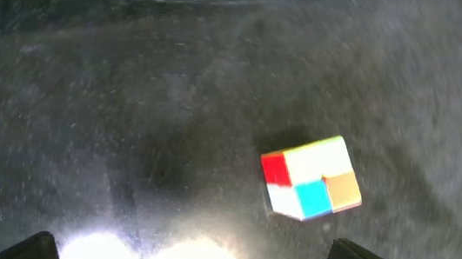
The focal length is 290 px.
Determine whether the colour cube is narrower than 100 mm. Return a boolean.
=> true
